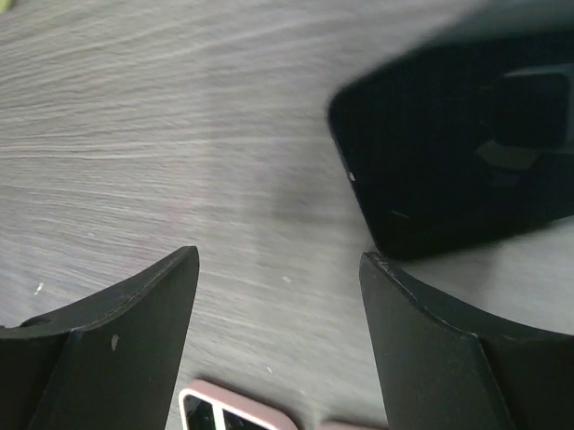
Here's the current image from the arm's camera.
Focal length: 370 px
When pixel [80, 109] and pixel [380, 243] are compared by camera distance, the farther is pixel [80, 109].
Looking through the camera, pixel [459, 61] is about 0.116 metres away.
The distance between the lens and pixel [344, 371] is 0.170 metres.
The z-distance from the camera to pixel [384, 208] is 0.141 metres.
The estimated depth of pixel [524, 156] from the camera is 0.114 metres.
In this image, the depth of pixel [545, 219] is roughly 0.115 metres.
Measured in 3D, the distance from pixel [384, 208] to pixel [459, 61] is 0.056 metres.
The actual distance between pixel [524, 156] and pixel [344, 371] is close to 0.118 metres.
